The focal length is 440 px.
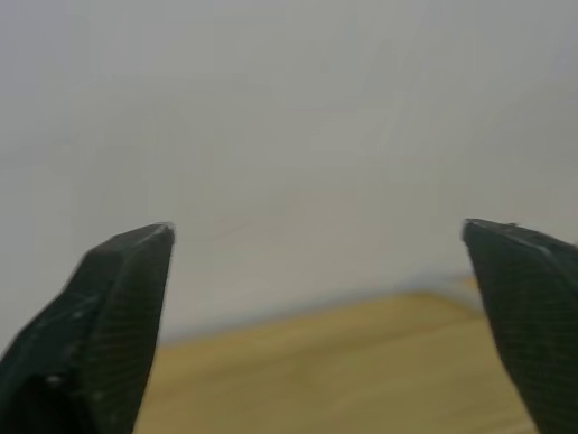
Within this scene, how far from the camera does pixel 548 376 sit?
70 mm

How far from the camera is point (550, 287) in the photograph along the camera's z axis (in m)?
0.07

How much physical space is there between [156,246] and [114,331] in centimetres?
2.5

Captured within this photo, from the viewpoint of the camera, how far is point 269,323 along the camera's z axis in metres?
0.32

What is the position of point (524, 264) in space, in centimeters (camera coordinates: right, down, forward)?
(4.1, 0.8, 7.7)

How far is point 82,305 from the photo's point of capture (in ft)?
0.21

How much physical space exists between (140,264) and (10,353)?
0.03m

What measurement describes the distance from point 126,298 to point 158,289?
1.7cm

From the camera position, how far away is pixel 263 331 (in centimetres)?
31.1

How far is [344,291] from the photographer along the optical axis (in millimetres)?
331

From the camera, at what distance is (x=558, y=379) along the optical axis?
2.69 inches

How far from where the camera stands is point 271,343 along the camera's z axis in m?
0.30

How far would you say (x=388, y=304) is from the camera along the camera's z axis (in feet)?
1.04

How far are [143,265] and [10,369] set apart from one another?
27 millimetres

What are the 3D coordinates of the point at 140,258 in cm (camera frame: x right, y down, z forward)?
(-2.7, 0.7, 8.0)

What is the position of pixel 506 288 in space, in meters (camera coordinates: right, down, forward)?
(0.040, 0.013, 0.082)
